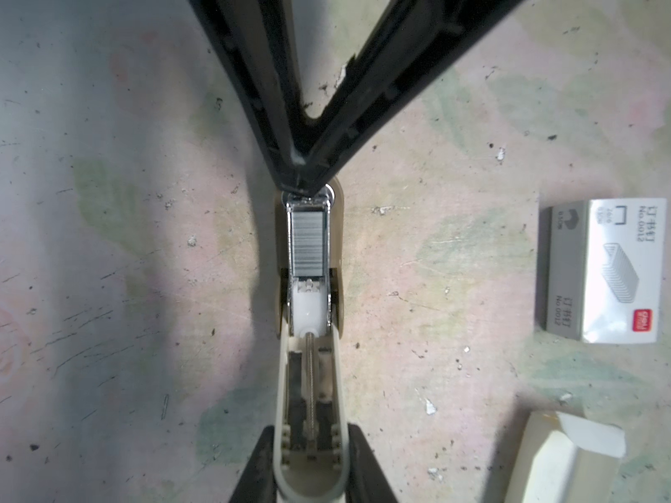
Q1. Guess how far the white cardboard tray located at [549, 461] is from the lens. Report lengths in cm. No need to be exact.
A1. 14

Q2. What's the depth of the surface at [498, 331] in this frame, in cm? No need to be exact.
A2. 14

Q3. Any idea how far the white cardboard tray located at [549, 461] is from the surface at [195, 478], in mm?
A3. 173

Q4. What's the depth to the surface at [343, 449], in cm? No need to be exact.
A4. 8

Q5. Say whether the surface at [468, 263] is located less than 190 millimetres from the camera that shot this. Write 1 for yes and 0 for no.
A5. 1

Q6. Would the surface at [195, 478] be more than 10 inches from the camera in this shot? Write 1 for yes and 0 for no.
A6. 0

